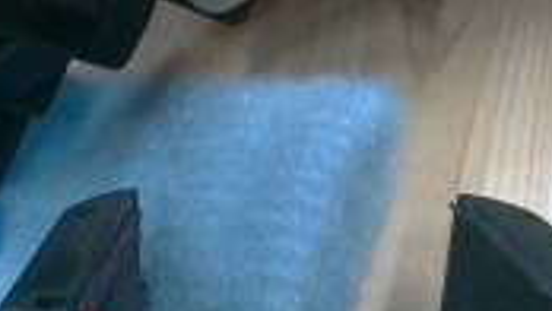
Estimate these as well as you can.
(1) Is the spot at <518, 166> or is the spot at <153, 39> the farther one from the camera?
Solution: spot at <153, 39>
(2) Is the spot at <509, 39> or is the spot at <283, 115> the farther one from the camera?
Solution: spot at <509, 39>
(3) i need the depth for the spot at <268, 223>
I need it in millimeters. Leave out the unit.
Solution: 96
(4) dist the spot at <153, 39> to the spot at <268, 223>? I need it in millimeters. Leave out the unit.
Solution: 83
(5) What's the camera depth reading for the spot at <302, 233>? I need it in millimeters. Leave out the unit.
Solution: 95
(6) What's the z-distance of the spot at <302, 223> from the camera? I need it in millimeters. Leave out the unit.
Solution: 95
(7) How far are the spot at <509, 39> and the spot at <518, 166> from each other? I need it in millimeters. Leave out the unit.
Solution: 34
